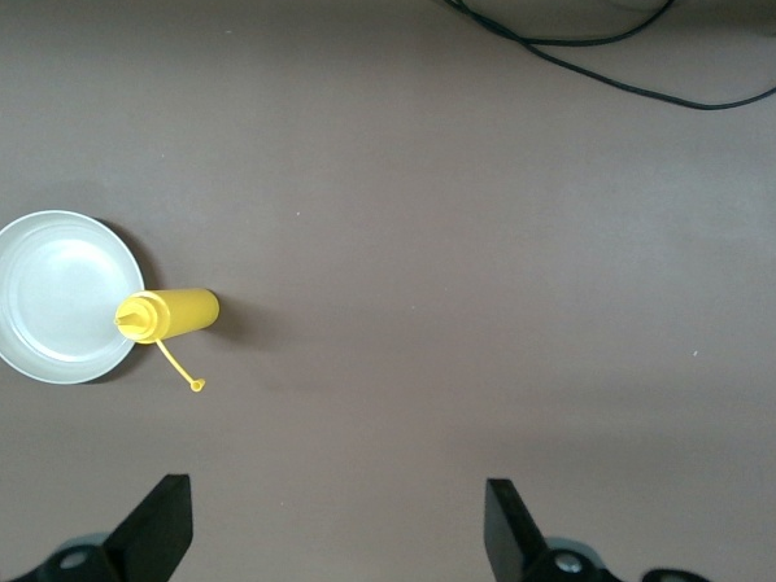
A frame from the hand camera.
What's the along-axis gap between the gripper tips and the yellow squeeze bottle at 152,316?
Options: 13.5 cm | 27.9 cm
27.9 cm
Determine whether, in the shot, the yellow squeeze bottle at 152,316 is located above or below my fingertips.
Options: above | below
above
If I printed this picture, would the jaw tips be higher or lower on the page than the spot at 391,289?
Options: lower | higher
lower
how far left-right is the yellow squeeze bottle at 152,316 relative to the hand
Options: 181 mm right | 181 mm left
181 mm left
